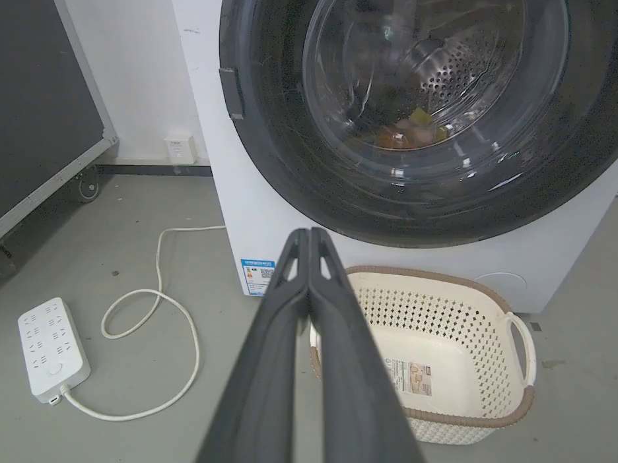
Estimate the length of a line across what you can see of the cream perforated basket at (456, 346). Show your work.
Physical size ≈ 25.5 cm
Edges: (425, 272), (492, 432)
Size in the image = √((492 − 425)² + (432 − 272)²) = 173 px
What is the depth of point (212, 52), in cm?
40.4
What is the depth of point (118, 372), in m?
0.617
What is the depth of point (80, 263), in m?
0.878
